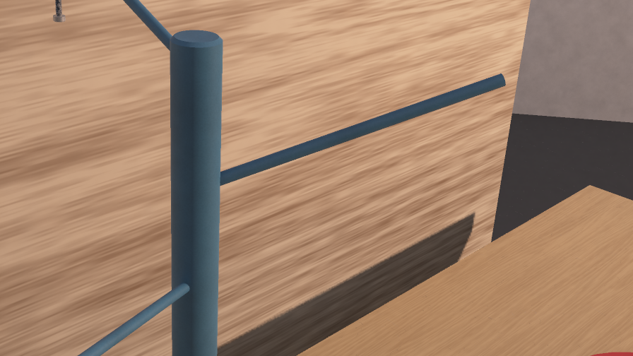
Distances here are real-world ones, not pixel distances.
Measured point to point, pixel (389, 157) and pixel (396, 49) are 13.1 cm apart.
From where the picture was taken, pixel (220, 174) is about 48.0 cm away.
In this image, the depth of pixel (389, 157) is roughly 102.7 cm.
Of the pair pixel (6, 140) and pixel (396, 49), the one farther out is pixel (396, 49).
The camera is separated from pixel (71, 260) by 72.8 cm.
